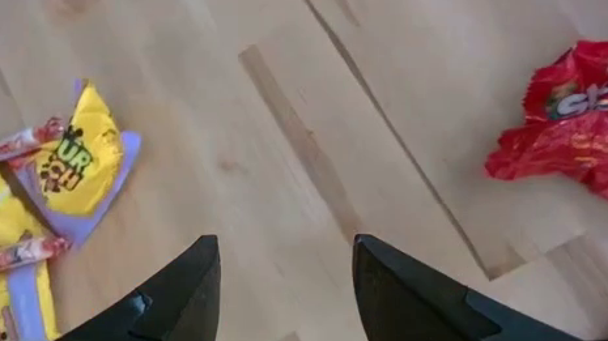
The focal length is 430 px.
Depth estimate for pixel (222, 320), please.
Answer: 8.2 inches
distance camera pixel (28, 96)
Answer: 9.5 inches
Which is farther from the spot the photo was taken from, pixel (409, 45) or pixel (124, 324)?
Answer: pixel (409, 45)
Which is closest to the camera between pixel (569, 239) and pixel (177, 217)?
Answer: pixel (569, 239)
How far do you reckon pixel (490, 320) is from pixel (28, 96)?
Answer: 10.6 inches
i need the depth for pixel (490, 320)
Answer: 2.7 inches
